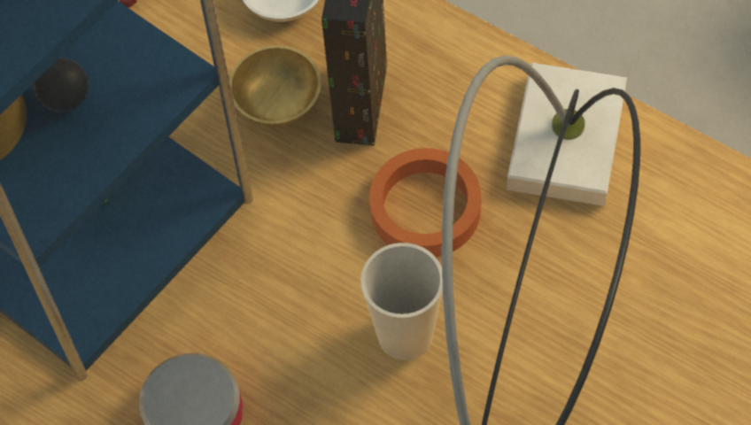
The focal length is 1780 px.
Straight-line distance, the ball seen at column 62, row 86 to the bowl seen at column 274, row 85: 0.32 meters.
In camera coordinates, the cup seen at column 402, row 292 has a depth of 1.53 meters.
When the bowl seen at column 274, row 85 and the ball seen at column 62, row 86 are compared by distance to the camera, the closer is the ball.
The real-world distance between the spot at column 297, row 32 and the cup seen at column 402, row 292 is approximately 0.31 meters.
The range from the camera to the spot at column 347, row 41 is 1.49 meters.
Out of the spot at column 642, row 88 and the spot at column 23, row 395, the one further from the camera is the spot at column 642, row 88.
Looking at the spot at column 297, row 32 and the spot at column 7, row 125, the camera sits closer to the spot at column 7, row 125.
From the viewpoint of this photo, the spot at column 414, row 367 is 1.53 meters away.
